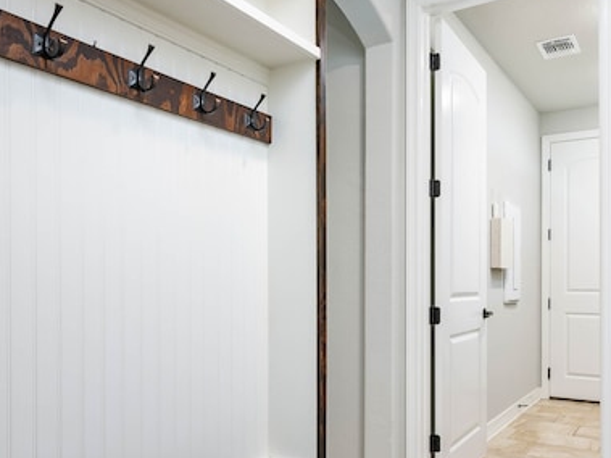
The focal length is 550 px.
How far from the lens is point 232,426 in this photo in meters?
1.46

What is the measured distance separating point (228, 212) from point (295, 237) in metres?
0.20

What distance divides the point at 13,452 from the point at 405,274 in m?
1.67

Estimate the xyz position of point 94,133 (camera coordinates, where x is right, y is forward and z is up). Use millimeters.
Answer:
(-424, 1220, 192)

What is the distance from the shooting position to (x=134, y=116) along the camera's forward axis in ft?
4.23

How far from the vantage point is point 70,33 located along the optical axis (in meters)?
1.20

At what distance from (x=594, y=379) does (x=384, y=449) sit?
3028mm

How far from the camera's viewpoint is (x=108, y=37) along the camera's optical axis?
1.26 meters

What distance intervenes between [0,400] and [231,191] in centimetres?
71

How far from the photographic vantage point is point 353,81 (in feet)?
8.48

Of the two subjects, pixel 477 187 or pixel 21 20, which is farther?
pixel 477 187

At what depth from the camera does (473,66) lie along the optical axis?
2.95m

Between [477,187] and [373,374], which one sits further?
[477,187]

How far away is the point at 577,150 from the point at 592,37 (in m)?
1.58

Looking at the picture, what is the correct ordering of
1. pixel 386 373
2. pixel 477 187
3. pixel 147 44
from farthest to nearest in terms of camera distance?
pixel 477 187 → pixel 386 373 → pixel 147 44

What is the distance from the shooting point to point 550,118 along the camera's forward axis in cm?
485

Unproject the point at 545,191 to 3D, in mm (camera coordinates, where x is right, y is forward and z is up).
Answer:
(2201, 4786, 352)

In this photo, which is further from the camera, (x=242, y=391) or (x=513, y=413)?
(x=513, y=413)

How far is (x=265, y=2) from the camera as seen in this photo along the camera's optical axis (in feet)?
5.38

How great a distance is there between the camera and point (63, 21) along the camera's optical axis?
3.91 ft

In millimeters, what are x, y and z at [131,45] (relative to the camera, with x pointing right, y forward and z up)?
(-370, 1302, 395)

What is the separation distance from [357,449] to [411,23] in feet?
6.38

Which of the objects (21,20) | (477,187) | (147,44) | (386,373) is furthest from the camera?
(477,187)
